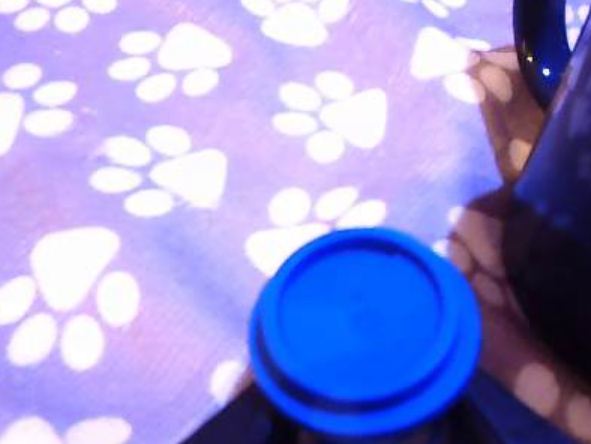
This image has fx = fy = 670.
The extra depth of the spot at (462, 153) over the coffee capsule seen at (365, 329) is 3.0 inches.
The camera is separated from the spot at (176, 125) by 7.1 inches.
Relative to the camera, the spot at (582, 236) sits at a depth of 4.9 inches.
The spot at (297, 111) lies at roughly 7.3 inches from the camera.
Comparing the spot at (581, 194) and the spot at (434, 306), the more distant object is the spot at (581, 194).
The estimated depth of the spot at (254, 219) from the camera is 6.4 inches.
